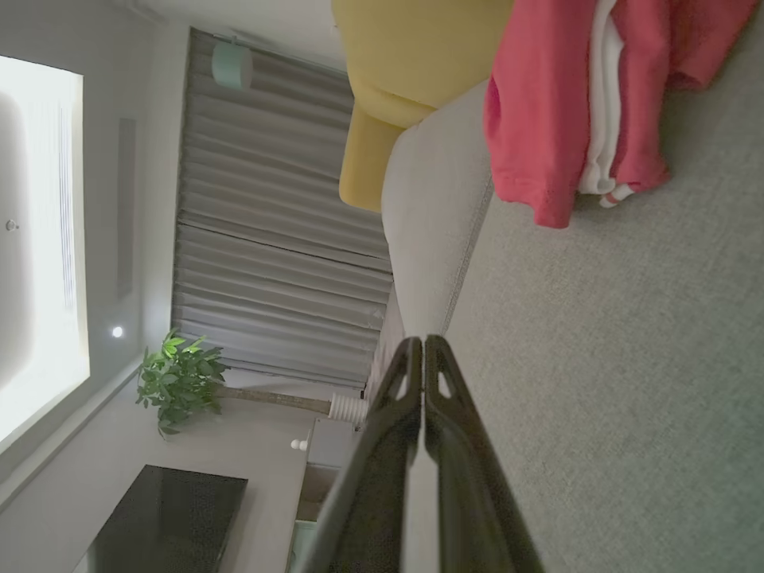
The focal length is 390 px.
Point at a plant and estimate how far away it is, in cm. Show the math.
Position in the image: (180, 371)
Endpoints: (172, 434), (187, 344)
Apparent span = sqrt((187 - 172)^2 + (434 - 344)^2) = 91 px
Real span ≈ 74.0 cm
Distance from the camera = focal length * real span / apparent span = 390 * 74.0 / 91 = 317.1 cm
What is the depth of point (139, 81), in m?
2.91
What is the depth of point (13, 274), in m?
2.26
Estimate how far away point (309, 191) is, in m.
3.53
